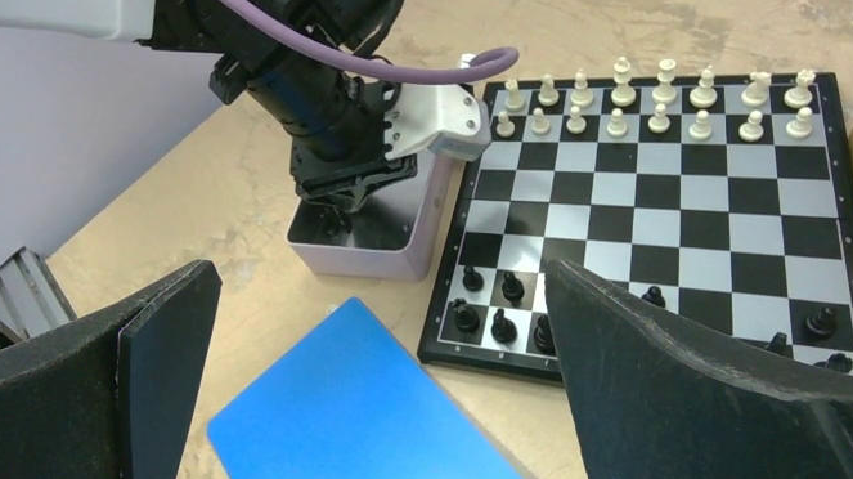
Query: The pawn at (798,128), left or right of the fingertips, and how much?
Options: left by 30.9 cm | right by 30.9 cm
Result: right by 30.9 cm
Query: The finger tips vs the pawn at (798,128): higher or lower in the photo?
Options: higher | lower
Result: lower
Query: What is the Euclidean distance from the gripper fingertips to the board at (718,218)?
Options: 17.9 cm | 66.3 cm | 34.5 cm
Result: 34.5 cm
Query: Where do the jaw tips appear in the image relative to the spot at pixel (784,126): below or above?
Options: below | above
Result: below
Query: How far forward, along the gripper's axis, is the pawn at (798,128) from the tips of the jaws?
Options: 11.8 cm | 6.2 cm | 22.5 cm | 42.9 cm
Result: 22.5 cm
